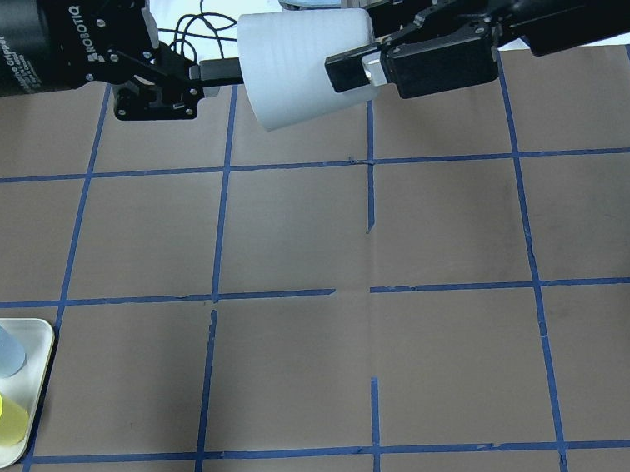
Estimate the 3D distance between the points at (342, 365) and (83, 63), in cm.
53.8
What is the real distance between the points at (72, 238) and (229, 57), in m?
0.70
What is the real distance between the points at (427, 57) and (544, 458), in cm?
60.0
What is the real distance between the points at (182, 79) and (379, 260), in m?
0.53
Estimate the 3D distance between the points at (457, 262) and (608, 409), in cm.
29.9
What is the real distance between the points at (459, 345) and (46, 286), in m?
0.65
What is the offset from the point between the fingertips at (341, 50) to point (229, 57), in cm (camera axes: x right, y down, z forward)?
-6.9, 1.8, -3.1
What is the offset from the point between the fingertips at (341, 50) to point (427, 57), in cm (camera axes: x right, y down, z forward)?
5.0, 3.4, -7.2
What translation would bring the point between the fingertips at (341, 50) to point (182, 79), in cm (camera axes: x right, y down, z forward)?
-11.1, 1.5, 1.2
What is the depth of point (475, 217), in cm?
92.5
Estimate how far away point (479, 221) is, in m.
0.92
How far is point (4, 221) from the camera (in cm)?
98.2
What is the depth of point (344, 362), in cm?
83.8
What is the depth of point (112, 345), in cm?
86.8
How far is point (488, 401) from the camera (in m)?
0.80
